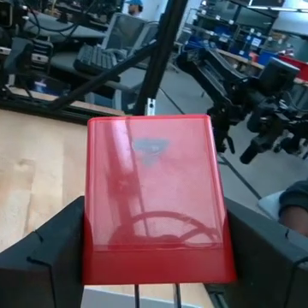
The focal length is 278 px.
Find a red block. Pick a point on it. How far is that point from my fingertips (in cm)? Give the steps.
Where the fingertips would meet: at (149, 205), depth ~ 11.0 cm
Red block: at (155, 198), depth ~ 8.8 cm
Ahead = object depth - fingertip depth = 8.8 - 11.0 = -2.2 cm
Right of the fingertips ~ 0.0 cm
Down from the fingertips ~ -0.6 cm
Straight-line distance = sqrt(ahead**2 + right**2 + down**2) = sqrt((-2.2)**2 + 0.0**2 + (-0.6)**2) = 2.3 cm
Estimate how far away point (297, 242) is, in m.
0.07
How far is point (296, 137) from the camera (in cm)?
63.7
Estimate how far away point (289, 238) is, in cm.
6.8
